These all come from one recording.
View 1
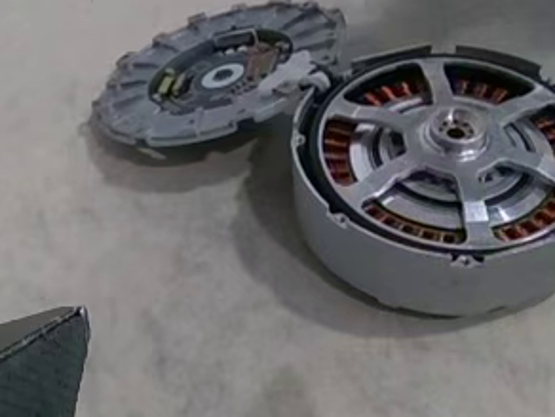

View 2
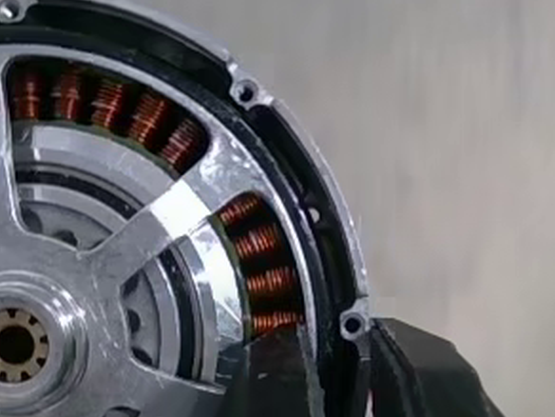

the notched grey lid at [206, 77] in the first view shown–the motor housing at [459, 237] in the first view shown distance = 11.0 cm
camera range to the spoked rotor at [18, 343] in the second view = 9.6 cm
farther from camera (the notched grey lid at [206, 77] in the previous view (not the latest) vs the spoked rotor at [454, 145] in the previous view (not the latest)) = the notched grey lid
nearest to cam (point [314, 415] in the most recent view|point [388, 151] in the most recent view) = point [314, 415] in the most recent view
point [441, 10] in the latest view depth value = 16.1 cm
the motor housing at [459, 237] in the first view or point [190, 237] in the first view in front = the motor housing at [459, 237] in the first view
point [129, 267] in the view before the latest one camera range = 21.6 cm
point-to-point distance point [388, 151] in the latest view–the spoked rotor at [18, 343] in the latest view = 8.7 cm
